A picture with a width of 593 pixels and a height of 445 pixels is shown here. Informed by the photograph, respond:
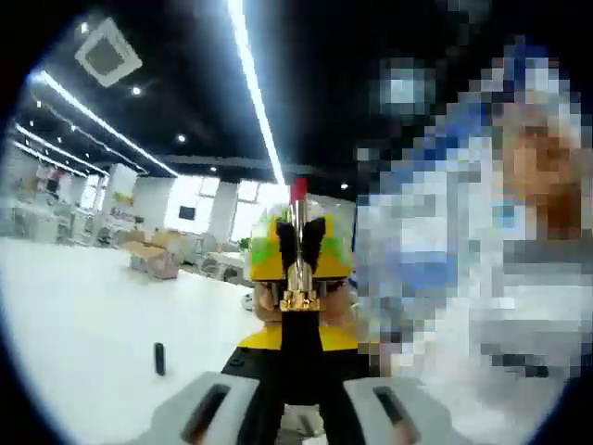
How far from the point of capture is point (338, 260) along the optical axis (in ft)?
0.34

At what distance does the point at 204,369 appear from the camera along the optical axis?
0.26 meters

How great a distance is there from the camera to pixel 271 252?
0.10 metres

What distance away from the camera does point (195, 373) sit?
9.48 inches
